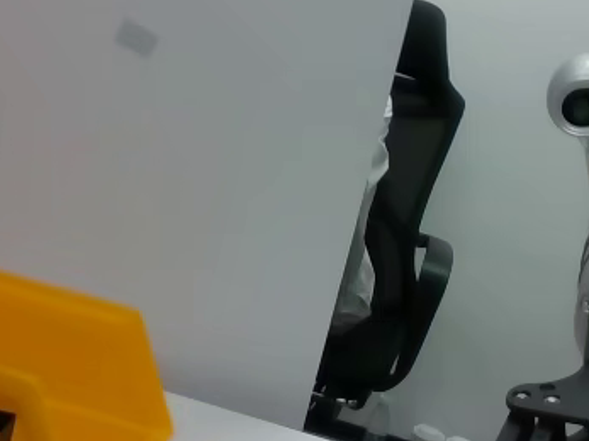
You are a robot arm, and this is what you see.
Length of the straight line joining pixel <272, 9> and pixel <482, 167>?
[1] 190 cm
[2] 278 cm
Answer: [1] 190 cm
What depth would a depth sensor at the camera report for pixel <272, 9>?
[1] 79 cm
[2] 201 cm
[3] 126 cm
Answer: [1] 79 cm
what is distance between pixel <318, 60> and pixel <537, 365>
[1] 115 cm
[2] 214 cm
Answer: [2] 214 cm
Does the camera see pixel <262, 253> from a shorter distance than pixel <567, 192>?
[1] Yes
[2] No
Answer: [1] Yes
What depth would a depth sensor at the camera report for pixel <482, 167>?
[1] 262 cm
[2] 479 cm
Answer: [1] 262 cm
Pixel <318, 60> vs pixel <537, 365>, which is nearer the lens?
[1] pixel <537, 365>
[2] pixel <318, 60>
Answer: [2] pixel <318, 60>
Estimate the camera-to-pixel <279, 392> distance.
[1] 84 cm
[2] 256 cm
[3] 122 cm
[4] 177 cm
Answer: [1] 84 cm
